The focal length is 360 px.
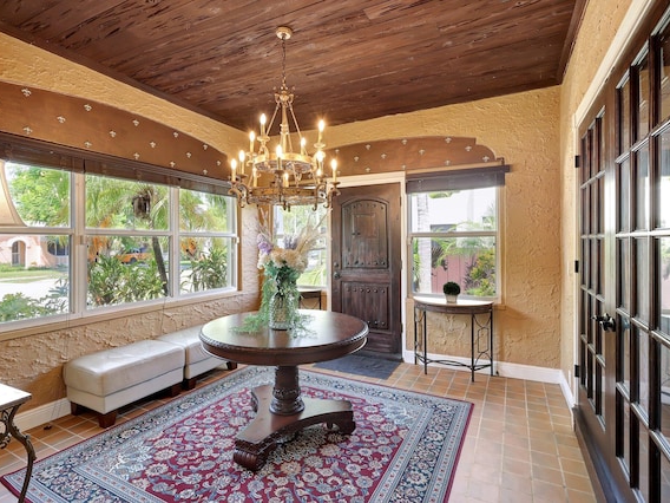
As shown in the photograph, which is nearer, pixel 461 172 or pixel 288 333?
pixel 288 333

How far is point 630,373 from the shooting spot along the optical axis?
1534mm

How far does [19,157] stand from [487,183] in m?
3.96

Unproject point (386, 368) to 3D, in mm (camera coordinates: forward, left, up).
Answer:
(3841, -535, -1237)

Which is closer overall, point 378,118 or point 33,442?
point 33,442

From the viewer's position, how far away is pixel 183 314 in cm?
377

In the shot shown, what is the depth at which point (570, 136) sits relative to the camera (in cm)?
287

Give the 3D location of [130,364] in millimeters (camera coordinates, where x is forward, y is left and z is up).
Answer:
(2695, 1554, -854)

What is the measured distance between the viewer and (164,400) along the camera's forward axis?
118 inches

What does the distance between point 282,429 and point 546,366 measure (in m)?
2.65

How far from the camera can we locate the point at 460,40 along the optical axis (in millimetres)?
2721

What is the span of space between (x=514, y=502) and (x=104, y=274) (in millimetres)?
3346

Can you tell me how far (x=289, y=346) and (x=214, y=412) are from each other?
121 cm

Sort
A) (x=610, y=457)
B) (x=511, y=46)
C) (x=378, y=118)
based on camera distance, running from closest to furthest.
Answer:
(x=610, y=457) < (x=511, y=46) < (x=378, y=118)

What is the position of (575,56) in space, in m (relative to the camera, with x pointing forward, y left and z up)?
(2.71, -1.75, 1.43)

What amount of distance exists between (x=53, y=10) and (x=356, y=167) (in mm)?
2983

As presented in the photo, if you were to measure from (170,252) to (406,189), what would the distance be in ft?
8.62

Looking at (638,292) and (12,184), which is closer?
(638,292)

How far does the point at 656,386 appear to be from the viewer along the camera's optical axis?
128cm

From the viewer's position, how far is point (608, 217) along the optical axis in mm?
1864

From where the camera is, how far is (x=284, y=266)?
7.92 ft

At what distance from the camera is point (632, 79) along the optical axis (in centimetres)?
153

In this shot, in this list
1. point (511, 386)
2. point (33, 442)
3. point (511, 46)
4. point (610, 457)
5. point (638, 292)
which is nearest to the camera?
point (638, 292)
